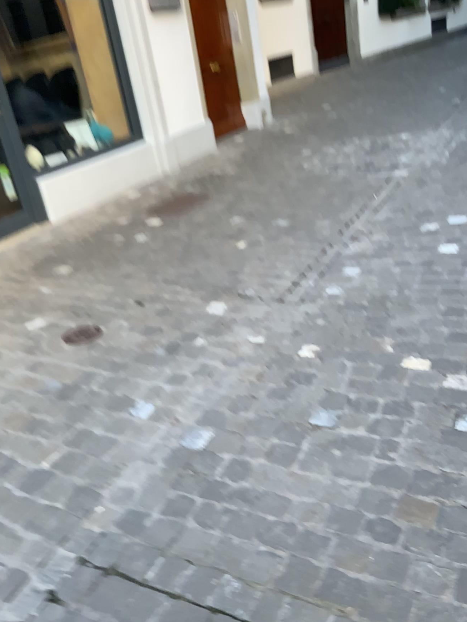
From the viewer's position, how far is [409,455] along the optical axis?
171cm

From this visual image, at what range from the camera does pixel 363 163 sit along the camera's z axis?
4.72 meters

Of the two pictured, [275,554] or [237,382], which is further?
[237,382]

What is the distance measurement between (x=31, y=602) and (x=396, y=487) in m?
1.02

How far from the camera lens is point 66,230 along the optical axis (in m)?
4.29

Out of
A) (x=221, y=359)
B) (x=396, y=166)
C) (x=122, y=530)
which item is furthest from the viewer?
(x=396, y=166)

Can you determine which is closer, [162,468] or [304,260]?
[162,468]

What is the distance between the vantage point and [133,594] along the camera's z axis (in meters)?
1.48

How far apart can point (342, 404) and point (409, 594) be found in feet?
2.42

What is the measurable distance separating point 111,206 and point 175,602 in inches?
145

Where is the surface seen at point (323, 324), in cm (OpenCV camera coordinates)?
(39, 6, 252)

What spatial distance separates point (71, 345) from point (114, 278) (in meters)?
0.75

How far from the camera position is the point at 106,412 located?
2184 millimetres

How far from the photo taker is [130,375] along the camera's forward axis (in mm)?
2397

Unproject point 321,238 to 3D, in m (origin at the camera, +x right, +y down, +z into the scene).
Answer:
(0.52, -0.44, 3.43)

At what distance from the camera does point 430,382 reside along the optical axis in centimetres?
200

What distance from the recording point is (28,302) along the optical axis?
321 centimetres

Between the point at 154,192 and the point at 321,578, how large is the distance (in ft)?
12.8

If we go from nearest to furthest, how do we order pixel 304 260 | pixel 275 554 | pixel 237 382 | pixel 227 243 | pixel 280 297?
pixel 275 554 → pixel 237 382 → pixel 280 297 → pixel 304 260 → pixel 227 243

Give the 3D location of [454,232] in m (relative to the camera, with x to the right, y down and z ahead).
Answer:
(1.21, -0.43, 3.13)

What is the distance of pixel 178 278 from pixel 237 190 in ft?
5.22

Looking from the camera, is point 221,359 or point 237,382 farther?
point 221,359

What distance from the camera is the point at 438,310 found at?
95.5 inches
